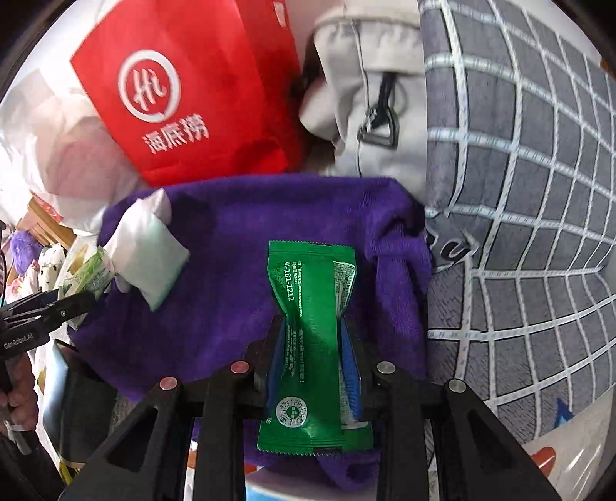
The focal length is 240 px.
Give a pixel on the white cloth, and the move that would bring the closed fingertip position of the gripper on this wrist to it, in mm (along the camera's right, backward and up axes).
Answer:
(146,251), offset (-157, -54, 47)

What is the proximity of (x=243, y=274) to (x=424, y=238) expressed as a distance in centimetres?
14.0

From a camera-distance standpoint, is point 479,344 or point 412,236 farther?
point 412,236

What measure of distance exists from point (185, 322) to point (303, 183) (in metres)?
0.156

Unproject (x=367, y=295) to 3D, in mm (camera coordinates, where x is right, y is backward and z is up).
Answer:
(36, -152, -22)

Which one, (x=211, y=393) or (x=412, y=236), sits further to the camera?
(x=412, y=236)

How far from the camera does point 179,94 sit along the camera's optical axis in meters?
0.150

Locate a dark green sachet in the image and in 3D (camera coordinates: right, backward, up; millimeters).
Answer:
(308,339), at (-2, -109, -37)

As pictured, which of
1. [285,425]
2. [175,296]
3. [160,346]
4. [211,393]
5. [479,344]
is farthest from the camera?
[175,296]

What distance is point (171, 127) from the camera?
18.2 centimetres

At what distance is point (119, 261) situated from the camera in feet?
0.572

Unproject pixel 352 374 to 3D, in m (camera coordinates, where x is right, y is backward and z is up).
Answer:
(0.015, -0.080, -0.041)

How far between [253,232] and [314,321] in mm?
123

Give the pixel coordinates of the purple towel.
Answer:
(239, 251)

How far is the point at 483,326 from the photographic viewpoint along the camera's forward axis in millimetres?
115

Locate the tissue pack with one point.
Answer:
(91,276)

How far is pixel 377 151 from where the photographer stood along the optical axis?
6.72 inches

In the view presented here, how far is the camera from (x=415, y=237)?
137 mm

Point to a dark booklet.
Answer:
(73,405)

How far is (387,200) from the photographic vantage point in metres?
0.165

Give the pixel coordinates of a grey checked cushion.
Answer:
(520,193)

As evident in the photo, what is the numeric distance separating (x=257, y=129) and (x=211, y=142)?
5.2 cm

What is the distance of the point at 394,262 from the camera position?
5.47 inches
